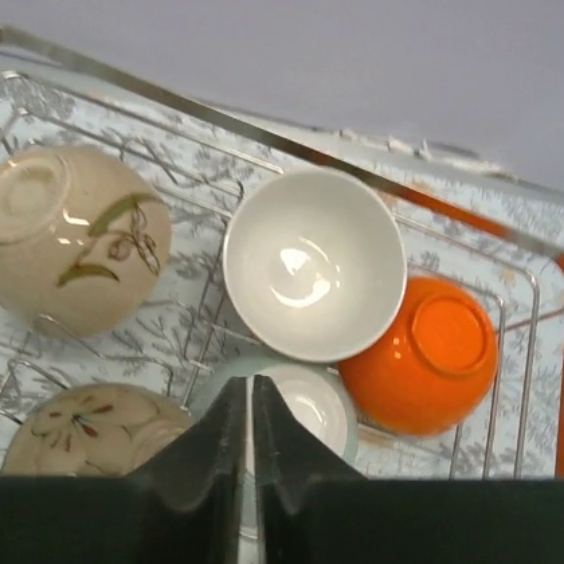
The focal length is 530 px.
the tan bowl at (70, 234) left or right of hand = left
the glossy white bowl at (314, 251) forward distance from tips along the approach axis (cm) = 17.8
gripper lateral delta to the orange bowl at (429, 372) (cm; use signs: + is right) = +10.9
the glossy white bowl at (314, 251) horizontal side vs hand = right
